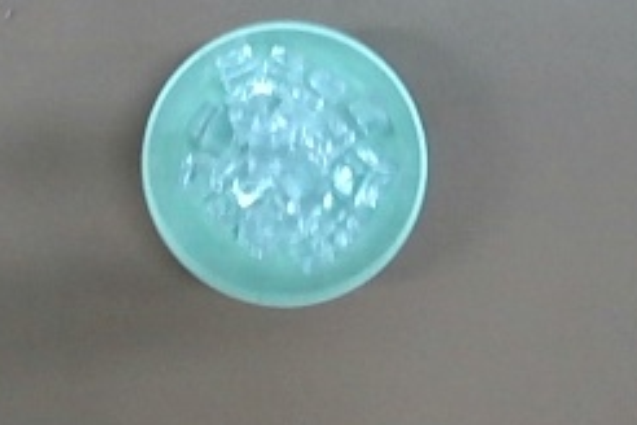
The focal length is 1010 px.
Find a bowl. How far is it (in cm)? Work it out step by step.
Location: (172, 180)
Opposite edges: (141, 164), (428, 164)
Size in the image = 428 − 141 = 287 px
Real size ≈ 13.7 cm
Distance = focal length × real size / size in the image = 1010 × 13.7 / 287 = 48.2 cm
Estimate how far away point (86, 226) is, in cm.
52.7
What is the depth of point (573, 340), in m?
0.530
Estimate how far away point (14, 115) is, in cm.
52.2
